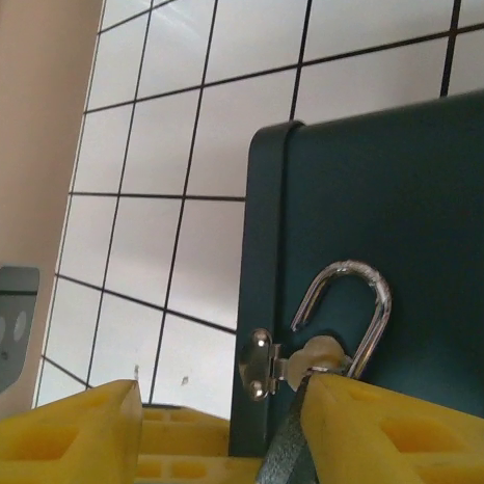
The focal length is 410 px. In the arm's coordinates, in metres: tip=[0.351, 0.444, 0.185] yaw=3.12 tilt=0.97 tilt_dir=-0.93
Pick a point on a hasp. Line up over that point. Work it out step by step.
Hasp: at (257, 365)
Spot straight below the gripper: (308, 387)
Gap right in the image ≈ -0.019 m
Gap up in the image ≈ 0.007 m
Image right, in the arm's axes = (cos(yaw), sin(yaw)) = (cos(3.12), sin(3.12)) = (-1.000, 0.022)
Image up, in the arm's axes = (-sin(yaw), cos(yaw)) = (-0.022, -1.000)
Move = gap right · image right + gap up · image up = -0.019 · (-1.000, 0.022) + 0.007 · (-0.022, -1.000) = (0.019, -0.007) m
New position = tip + move = (0.351, 0.444) + (0.019, -0.007) = (0.370, 0.437) m
Distance to move = √(0.019² + (-0.007)²) = 0.02025 m
Lined up already (within 0.02 m)? 0.02025 ≥ 0.02, so no
